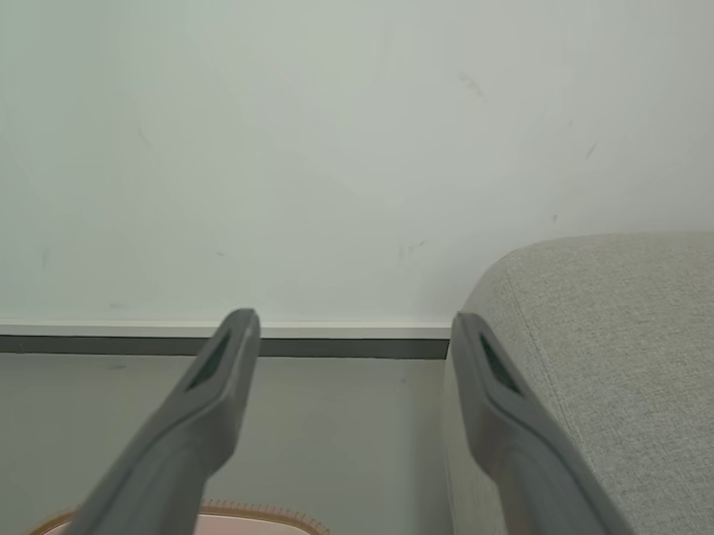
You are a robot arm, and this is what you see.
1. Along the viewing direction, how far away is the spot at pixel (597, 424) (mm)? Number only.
266
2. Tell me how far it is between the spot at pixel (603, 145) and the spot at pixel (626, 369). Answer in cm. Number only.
44.3
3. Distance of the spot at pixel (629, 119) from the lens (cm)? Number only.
61.9
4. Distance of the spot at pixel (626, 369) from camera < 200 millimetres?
No
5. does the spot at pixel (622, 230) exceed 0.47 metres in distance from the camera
Yes
